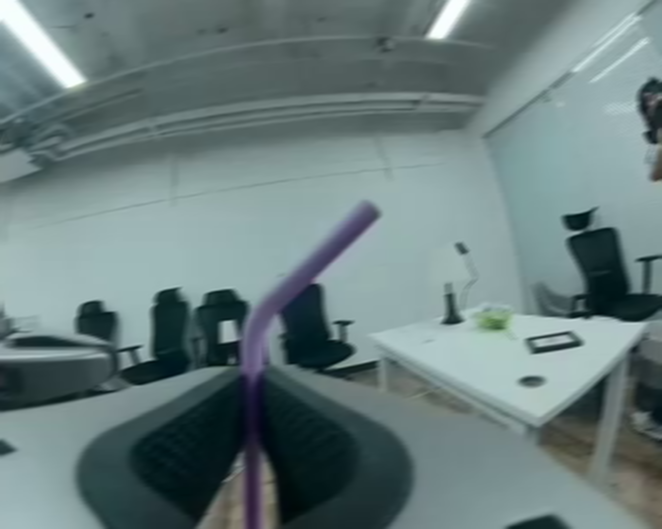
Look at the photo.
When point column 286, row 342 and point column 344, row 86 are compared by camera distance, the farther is point column 344, row 86.
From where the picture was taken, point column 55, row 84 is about 1.44 m away.
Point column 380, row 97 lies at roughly 2.53 m from the camera.
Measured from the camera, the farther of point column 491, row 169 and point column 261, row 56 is point column 491, row 169.
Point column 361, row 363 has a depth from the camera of 2.82 m.
